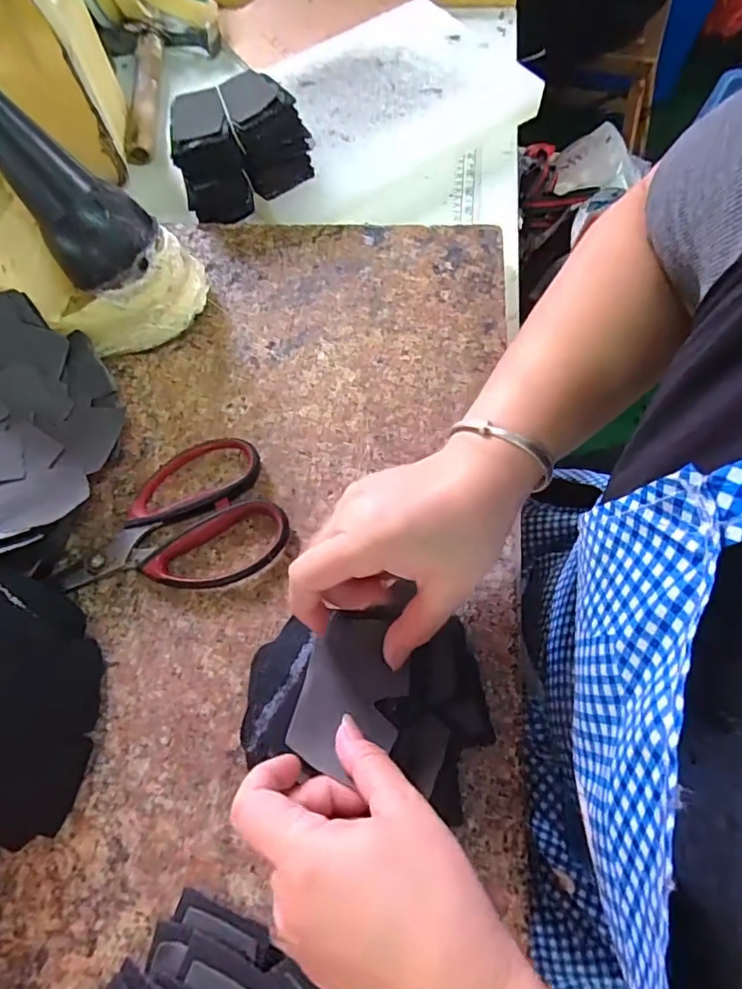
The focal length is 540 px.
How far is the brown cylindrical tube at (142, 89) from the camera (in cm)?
56.1
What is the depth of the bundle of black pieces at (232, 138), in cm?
45.5
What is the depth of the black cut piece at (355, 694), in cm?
28.7
